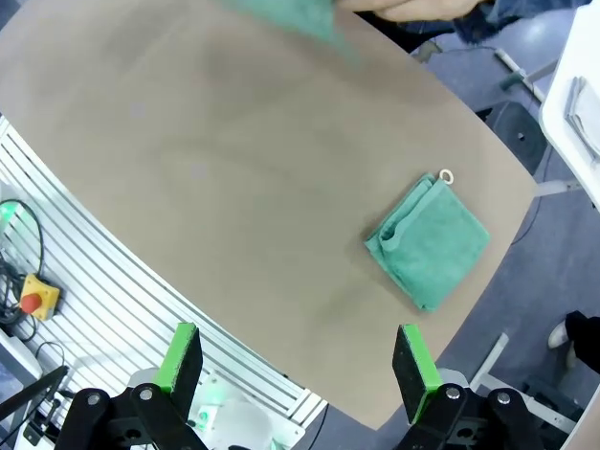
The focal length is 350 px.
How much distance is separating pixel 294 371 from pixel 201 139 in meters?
0.412

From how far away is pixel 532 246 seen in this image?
5.228 ft

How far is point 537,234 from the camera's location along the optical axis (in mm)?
1602

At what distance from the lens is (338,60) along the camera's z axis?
1.886ft

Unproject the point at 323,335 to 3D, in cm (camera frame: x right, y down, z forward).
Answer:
(3.9, 18.1, 54.5)

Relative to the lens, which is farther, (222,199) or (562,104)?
(562,104)

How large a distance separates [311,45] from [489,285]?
4.896 ft

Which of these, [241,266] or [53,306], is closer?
[241,266]

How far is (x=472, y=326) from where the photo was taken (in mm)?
1526

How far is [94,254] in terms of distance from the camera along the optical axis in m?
0.633

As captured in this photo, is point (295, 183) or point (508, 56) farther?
point (508, 56)

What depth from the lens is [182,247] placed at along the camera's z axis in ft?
1.726

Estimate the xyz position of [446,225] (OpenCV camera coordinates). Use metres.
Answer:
(0.252, 0.000, 0.560)

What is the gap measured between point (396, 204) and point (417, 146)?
11.6cm

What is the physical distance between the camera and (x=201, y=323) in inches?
25.74

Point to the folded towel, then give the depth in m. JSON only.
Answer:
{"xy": [428, 246], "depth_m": 0.552}

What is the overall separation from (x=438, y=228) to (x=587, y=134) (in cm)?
58.0

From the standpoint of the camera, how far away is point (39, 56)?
0.504 m
